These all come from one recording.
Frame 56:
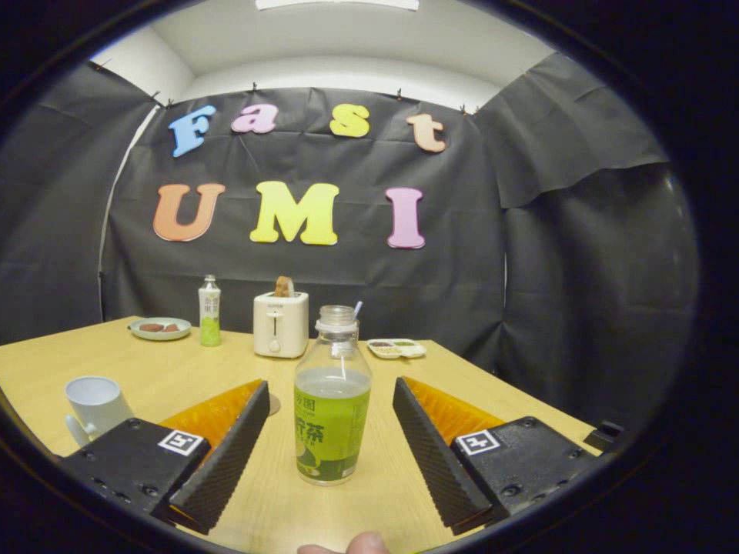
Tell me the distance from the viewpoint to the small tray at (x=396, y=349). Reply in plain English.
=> I'd say 676 mm.
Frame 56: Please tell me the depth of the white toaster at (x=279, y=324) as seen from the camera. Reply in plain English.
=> Depth: 558 mm.
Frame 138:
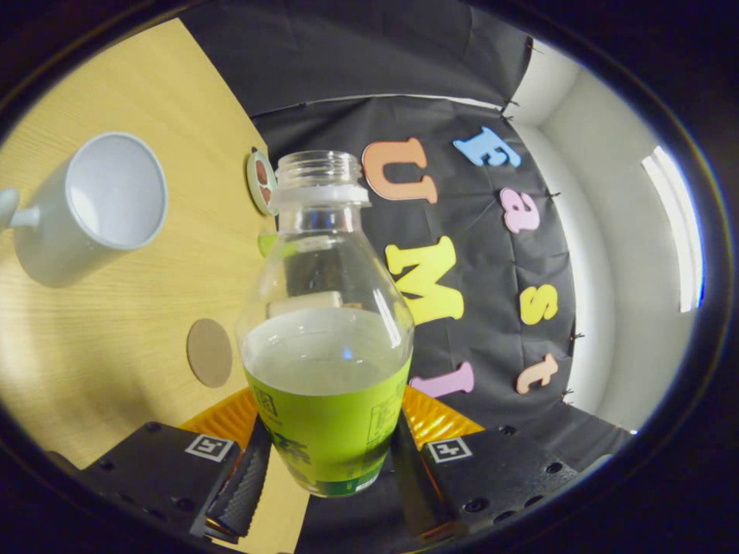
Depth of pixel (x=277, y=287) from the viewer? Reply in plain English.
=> Estimated at 72 mm.
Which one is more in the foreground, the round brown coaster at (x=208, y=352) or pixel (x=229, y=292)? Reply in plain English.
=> The round brown coaster at (x=208, y=352) is nearer.
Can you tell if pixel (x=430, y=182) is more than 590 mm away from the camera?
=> yep
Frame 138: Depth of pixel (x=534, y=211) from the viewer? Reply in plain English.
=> Pixel (x=534, y=211) sits about 945 mm away.
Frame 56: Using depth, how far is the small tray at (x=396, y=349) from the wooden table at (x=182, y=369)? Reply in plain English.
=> Roughly 553 mm.
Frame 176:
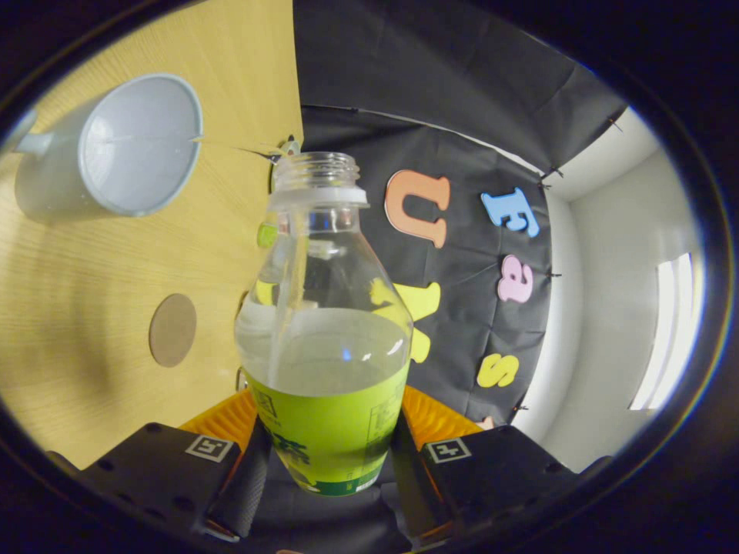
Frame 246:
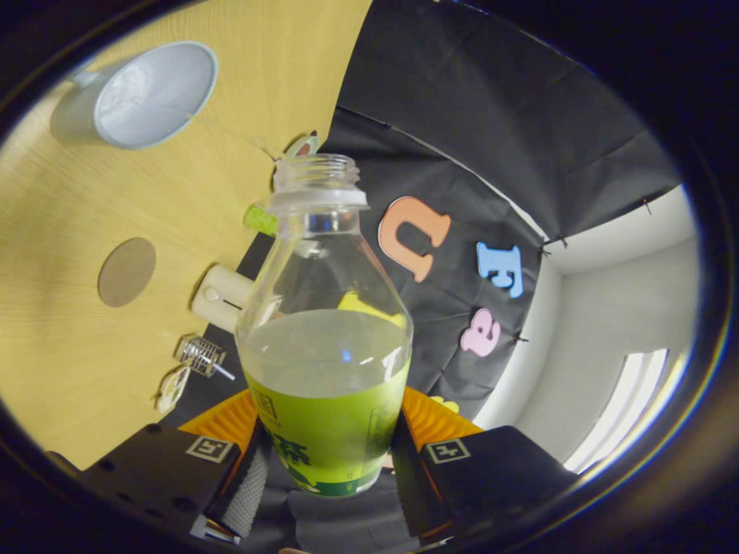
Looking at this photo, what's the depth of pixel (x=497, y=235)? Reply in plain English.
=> Pixel (x=497, y=235) sits about 1094 mm away.
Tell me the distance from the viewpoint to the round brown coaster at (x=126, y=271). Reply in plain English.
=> The depth is 242 mm.
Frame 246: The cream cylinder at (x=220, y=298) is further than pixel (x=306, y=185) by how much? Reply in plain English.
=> Looks like 380 mm.
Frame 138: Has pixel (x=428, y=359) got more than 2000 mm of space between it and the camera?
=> nope
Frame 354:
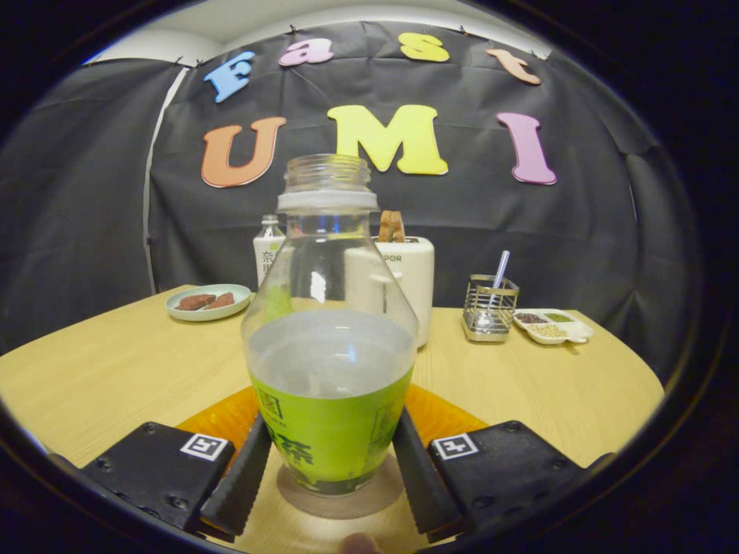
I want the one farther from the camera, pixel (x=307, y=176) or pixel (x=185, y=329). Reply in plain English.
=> The farther one is pixel (x=185, y=329).
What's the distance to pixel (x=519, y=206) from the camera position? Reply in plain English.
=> Somewhere near 571 mm.
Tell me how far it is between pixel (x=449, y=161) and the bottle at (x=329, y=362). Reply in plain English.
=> About 684 mm.
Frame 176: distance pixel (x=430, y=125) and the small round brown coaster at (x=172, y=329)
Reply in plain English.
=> Approximately 1262 mm.
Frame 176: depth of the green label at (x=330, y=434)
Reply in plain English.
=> Roughly 74 mm from the viewpoint.
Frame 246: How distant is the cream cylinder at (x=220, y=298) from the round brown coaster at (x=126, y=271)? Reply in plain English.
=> Around 235 mm.
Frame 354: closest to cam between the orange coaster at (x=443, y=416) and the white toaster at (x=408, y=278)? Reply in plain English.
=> The orange coaster is nearer the lens.
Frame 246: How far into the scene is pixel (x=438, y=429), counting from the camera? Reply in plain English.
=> It's roughly 84 mm from the lens.
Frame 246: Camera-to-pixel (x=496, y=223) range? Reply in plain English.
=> Maybe 1096 mm.
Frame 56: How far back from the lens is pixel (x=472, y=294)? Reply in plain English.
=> About 931 mm.
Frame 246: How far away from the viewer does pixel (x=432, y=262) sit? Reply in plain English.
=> 970 mm.
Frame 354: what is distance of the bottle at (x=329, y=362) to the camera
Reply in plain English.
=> The bottle at (x=329, y=362) sits about 72 mm away.
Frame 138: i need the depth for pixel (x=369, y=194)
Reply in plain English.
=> 850 mm.
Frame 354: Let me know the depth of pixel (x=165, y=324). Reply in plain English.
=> Its depth is about 356 mm.
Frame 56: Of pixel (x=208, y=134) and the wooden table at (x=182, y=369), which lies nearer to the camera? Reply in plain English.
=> The wooden table at (x=182, y=369) is nearer.
